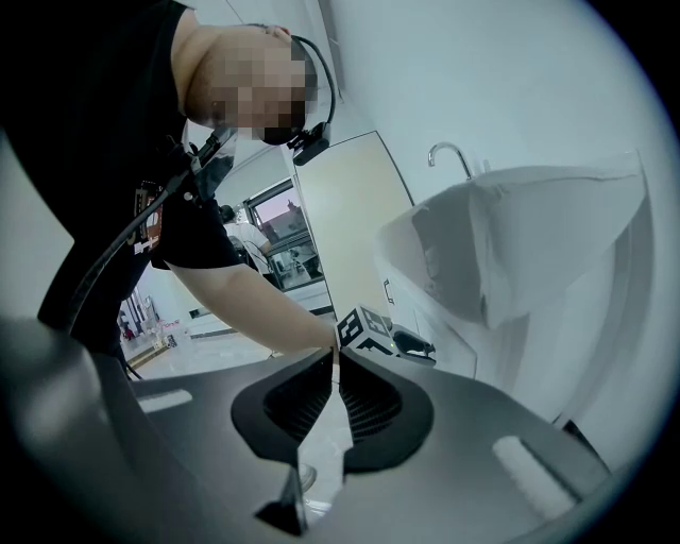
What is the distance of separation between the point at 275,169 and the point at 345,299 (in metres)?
2.127

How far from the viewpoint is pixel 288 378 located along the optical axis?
0.237 ft

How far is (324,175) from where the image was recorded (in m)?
1.386

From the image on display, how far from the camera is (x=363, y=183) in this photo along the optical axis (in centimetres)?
130.4

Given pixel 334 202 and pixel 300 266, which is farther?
pixel 300 266

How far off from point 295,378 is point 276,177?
2.604 meters

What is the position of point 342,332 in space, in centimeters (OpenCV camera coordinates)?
(0.8, 10.8, 25.5)

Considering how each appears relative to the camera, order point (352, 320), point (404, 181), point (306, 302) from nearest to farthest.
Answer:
point (352, 320) < point (404, 181) < point (306, 302)

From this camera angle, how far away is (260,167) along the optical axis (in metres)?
2.107

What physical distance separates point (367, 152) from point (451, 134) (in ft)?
3.211

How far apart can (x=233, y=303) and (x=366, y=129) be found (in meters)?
2.094

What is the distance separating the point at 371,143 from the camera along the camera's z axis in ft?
4.250

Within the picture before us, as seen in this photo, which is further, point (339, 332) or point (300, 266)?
point (300, 266)

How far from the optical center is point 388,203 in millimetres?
1256

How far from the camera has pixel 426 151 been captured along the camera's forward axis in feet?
2.408

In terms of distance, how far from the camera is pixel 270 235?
2.354m

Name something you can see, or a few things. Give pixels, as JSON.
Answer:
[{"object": "sink", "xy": [531, 234]}]

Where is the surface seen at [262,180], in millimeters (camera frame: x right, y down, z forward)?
(-1132, -1319, 2138)
